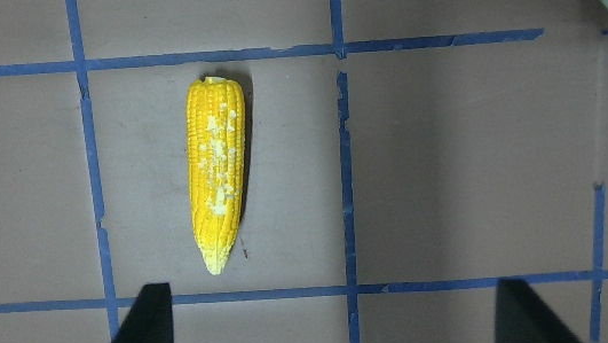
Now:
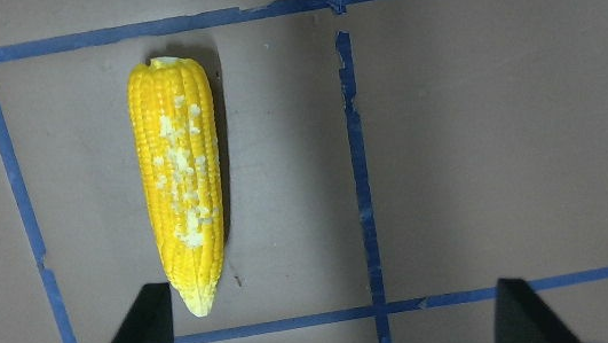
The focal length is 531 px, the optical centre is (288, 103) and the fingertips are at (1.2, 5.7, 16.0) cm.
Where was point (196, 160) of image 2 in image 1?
[229, 150]
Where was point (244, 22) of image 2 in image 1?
[273, 58]
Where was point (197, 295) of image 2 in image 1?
[215, 255]
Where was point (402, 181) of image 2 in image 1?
[377, 188]
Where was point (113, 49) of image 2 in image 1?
[178, 69]
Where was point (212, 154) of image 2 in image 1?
[240, 148]
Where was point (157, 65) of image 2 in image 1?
[210, 81]
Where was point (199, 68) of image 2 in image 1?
[239, 86]
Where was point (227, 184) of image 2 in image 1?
[247, 174]
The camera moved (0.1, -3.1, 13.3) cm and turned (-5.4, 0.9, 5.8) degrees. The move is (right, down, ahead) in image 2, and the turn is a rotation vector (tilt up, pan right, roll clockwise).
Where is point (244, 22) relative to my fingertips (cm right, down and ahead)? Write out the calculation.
Match in image 1: (273, 58)
Lens distortion: small, but the parallax is too slight for a reliable depth
Depth by eye: about 34.6 cm
Right of the camera = (x - centre x) * depth / focal length = (244 - 288) * 34.6 / 531 = -2.9 cm
Down from the camera = (y - centre y) * depth / focal length = (22 - 103) * 34.6 / 531 = -5.3 cm
Offset = (right, down, depth) - fingertips = (-2.9, -5.3, 34.6) - (1.2, 5.7, 16.0) = (-4.1, -11.0, 18.6) cm
Between the fingers? no
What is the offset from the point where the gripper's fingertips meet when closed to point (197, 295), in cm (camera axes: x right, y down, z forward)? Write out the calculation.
Match in image 1: (215, 255)
Lens distortion: small
Without the rotation = (215, 255) rotated by (5.4, -0.9, -5.8) degrees = (221, 209)
Parallax in y = 209 - 295 = -86 px
Pixels from centre = 209 - 103 = 106 px
Depth = (focal length * move down - pixels from centre * move ahead) / parallax = (531 * (-3.1) - 106 * 13.3) / (-86) = (-1646.1 - 1409.8) / (-86) = -3055.9 / (-86) = 35.5 cm
Right of the camera = (x - centre x) * depth / focal length = (197 - 288) * 35.5 / 531 = -6.1 cm
Down from the camera = (y - centre y) * depth / focal length = (295 - 103) * 35.5 / 531 = 12.8 cm
Offset = (right, down, depth) - fingertips = (-6.1, 12.8, 35.5) - (1.2, 5.7, 16.0) = (-7.3, 7.1, 19.5) cm
Between the fingers? no
